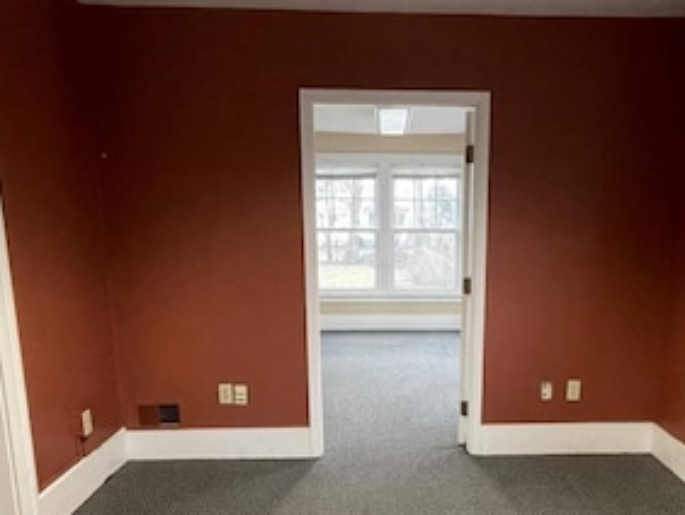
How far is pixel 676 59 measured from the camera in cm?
321

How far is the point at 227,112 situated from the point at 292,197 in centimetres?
52

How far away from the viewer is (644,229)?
10.7 feet

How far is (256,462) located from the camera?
11.2 feet

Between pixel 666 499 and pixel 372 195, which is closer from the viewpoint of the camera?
pixel 666 499

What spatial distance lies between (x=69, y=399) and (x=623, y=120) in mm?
3057

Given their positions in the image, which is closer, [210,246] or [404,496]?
[404,496]

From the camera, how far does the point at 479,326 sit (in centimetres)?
333

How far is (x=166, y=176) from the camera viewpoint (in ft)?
11.2

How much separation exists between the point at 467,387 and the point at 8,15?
106 inches

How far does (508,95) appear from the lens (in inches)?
129

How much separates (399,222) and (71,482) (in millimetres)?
5293

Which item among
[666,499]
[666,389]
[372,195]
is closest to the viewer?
[666,499]

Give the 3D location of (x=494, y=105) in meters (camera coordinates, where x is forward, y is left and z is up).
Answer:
(3.29, -0.80, 0.74)

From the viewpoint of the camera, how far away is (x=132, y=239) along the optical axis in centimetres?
343

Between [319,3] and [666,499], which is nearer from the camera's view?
[666,499]

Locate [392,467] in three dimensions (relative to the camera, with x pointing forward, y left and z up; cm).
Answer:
(325, -29, -117)

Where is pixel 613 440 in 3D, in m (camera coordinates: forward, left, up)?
(3.30, -1.57, -1.07)

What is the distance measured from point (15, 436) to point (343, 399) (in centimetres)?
250

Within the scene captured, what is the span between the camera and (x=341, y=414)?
4.27 meters

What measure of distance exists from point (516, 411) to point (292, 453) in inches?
50.9

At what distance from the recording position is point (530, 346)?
3.34 meters

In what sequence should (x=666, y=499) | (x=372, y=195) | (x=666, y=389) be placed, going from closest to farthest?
(x=666, y=499), (x=666, y=389), (x=372, y=195)
